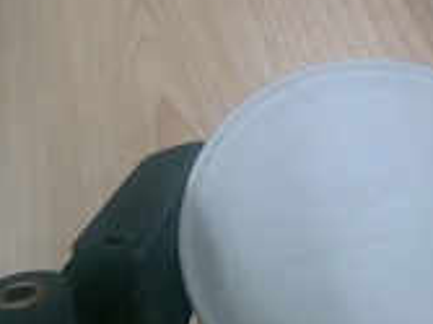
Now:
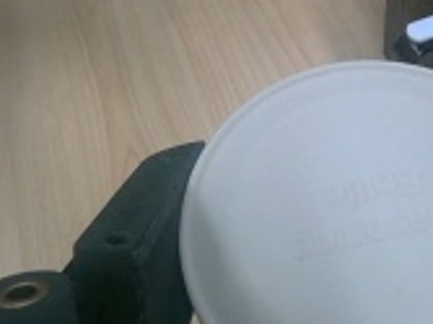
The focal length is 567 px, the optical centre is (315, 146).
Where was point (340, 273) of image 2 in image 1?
moved
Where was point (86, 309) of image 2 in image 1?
on the gripper
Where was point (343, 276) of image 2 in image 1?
moved
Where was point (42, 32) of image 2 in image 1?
out of view
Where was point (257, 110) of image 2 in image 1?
moved
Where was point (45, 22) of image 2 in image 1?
out of view
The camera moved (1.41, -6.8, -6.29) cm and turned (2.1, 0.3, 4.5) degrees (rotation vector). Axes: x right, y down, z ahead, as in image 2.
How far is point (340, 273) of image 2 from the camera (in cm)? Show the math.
Match in image 1: it moved, so can't triangulate
Depth by eye: about 8.4 cm
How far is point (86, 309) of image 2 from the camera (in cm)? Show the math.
Match in image 1: it moves with the camera, so can't triangulate
Depth by eye: about 7.4 cm
